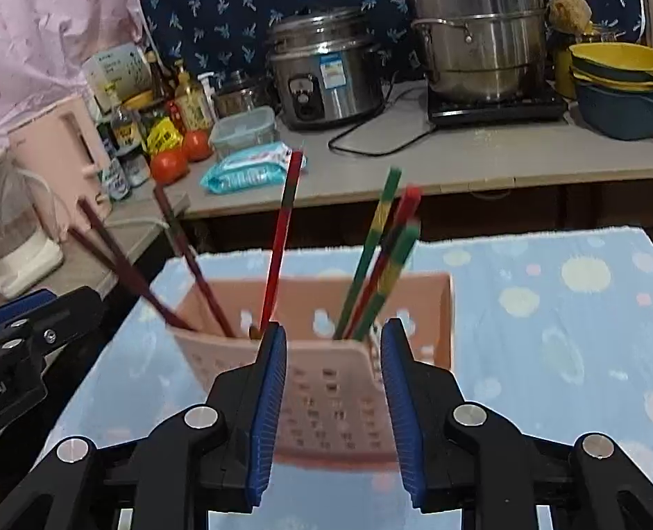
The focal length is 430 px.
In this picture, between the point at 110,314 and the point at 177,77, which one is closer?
the point at 110,314

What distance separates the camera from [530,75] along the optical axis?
0.711 meters

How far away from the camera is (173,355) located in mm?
457

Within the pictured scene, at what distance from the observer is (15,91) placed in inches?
28.17

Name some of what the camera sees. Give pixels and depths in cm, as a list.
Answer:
- counter (538, 166): 59.7 cm
- wipes pack (250, 173): 74.8 cm
- steel steamer pot (476, 27): 65.0 cm
- rice cooker (323, 69): 83.9 cm

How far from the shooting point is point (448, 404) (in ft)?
0.283

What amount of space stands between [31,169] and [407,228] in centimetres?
72.4

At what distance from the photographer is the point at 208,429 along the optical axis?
2.96 inches

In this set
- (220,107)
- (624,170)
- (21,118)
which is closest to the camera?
(624,170)

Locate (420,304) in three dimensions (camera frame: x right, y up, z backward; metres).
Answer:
(0.064, -0.027, -0.288)

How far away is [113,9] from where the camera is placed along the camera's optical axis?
972mm

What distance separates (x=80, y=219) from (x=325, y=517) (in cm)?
68.3

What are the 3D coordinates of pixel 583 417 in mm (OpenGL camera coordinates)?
(209, -130, -292)

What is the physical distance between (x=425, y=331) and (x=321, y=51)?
2.366 ft

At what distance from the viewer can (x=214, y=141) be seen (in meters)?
0.862

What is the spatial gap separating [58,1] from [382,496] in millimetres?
1232

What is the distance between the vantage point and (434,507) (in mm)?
68

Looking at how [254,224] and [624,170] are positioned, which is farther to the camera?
[254,224]
